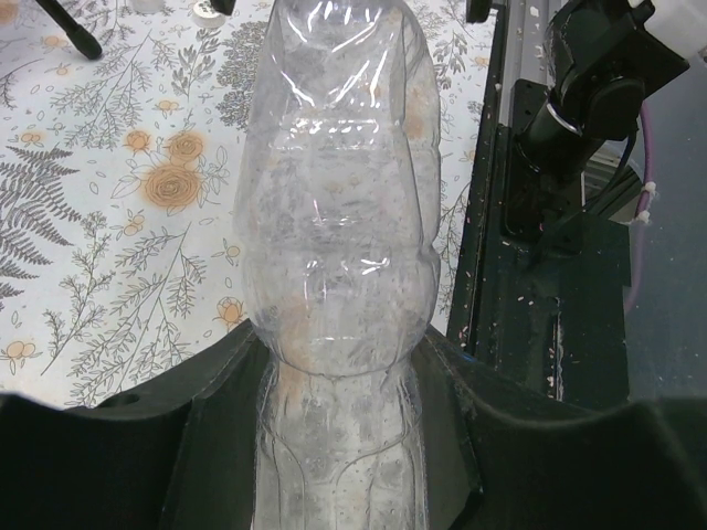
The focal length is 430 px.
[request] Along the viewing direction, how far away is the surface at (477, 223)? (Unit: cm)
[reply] ~36.8 cm.
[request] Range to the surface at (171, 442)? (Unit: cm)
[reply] ~6.2 cm.
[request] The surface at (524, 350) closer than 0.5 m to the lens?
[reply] Yes.
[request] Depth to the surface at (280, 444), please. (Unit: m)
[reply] ~0.094 m.
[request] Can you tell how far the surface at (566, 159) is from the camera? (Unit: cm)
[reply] ~37.1 cm.
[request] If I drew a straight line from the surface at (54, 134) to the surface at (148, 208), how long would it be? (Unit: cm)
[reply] ~10.8 cm.
